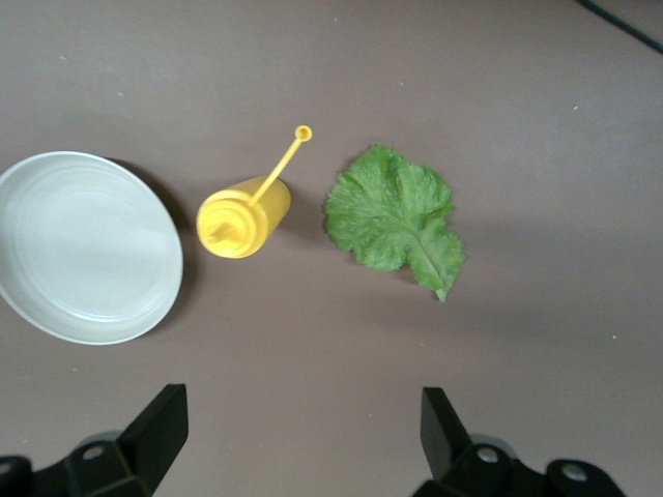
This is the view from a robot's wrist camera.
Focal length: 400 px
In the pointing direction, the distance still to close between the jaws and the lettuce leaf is 235 millimetres.
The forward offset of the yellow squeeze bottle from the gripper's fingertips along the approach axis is 100 millimetres.
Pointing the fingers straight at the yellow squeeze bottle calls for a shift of 49 millimetres left and 70 millimetres up.
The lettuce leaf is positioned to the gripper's right.
